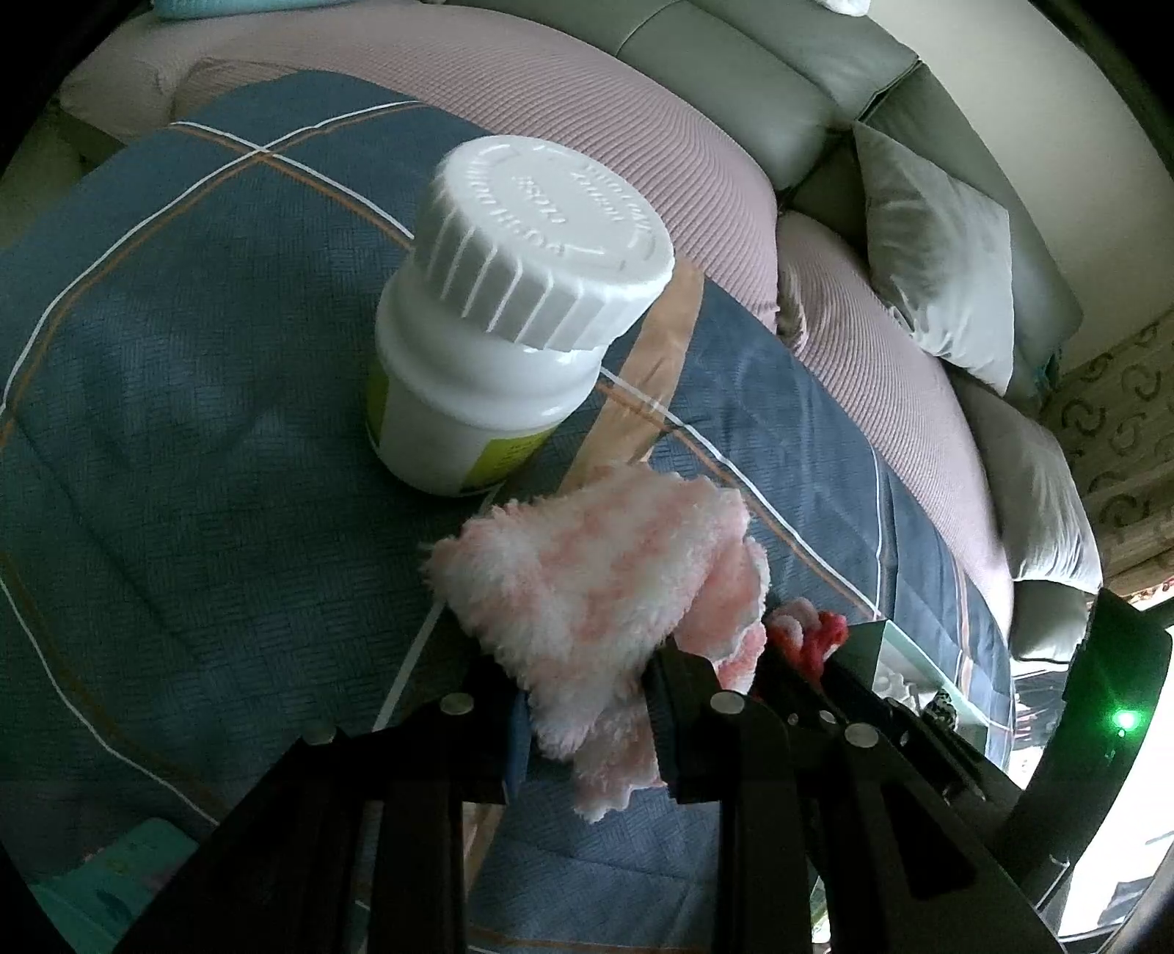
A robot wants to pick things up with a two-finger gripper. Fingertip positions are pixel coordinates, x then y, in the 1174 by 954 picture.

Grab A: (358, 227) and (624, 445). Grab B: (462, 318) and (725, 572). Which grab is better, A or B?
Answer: A

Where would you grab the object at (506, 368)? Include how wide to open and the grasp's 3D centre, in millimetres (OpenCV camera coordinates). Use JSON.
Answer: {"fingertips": [[361, 247], [637, 377]], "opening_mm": 72, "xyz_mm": [-18, -44, 91]}

